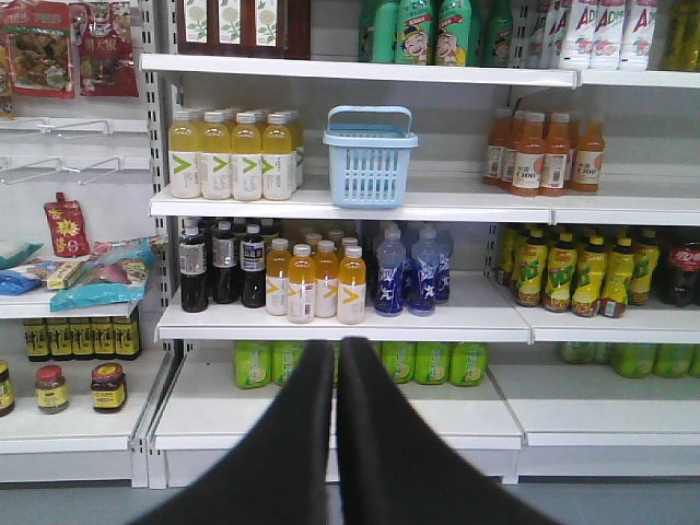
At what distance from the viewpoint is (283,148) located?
3.782 ft

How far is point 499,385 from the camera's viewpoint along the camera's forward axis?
1.508m

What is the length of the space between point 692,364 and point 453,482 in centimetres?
185.3

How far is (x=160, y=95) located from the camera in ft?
4.635

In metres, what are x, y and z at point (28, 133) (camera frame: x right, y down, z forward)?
(-0.790, -0.274, 1.394)

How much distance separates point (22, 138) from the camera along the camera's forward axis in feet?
4.578

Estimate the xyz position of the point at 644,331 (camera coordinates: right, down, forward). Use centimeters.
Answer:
(74.0, 22.0, 131.4)

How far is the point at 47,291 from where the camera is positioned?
48.23 inches

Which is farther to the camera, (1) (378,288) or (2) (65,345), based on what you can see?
(2) (65,345)

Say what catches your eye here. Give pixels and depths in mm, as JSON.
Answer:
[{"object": "white tiered table", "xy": [459, 203], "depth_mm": 1227}, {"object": "basket stand small orange bottles", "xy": [318, 284], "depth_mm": 1272}]

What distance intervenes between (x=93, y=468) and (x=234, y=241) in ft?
2.039

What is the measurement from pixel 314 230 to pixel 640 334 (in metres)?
0.834

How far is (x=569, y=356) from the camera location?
1.627 meters

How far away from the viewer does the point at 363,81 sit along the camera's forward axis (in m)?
1.436

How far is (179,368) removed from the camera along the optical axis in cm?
154.0

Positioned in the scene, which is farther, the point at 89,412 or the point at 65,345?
the point at 65,345

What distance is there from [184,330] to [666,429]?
120.4 cm

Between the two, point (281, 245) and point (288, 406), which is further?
point (281, 245)
